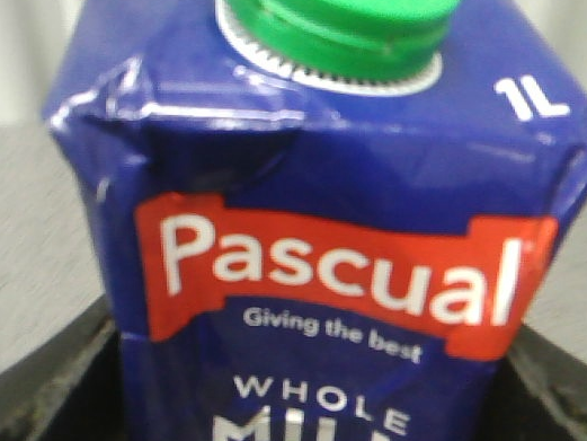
point-to-point distance the spot at [491, 211]–the milk near [320, 229] (centimeters)	1.9
the milk near [320, 229] z-depth (centimeters)	6.3
3D dist the spot at [574, 305] to the spot at [313, 16] (centimeters)	35.5
the spot at [489, 423] distance from lens (centimeters)	8.5
nearer item, the spot at [514, 183] vs the spot at [521, 0]	spot at [514, 183]
